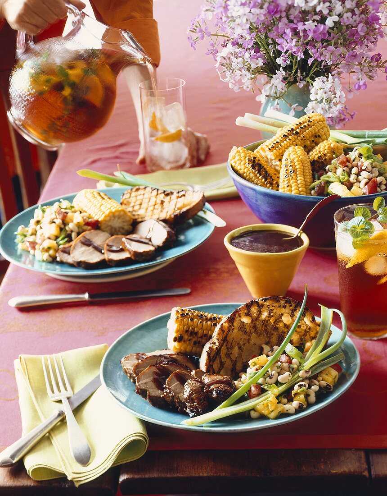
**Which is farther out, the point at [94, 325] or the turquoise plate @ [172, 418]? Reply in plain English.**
The point at [94, 325] is further.

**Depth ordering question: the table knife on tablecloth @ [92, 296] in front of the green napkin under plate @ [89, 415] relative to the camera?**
No

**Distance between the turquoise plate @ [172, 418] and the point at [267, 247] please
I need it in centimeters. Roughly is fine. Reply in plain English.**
About 28 cm, straight-line.

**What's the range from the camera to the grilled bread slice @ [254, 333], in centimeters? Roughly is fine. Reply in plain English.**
Estimated at 91 cm.

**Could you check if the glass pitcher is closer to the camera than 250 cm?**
Yes

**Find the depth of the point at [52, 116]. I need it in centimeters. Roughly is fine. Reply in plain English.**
Around 108 cm.

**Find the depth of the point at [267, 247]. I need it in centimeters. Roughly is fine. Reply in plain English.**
Its depth is about 104 cm.

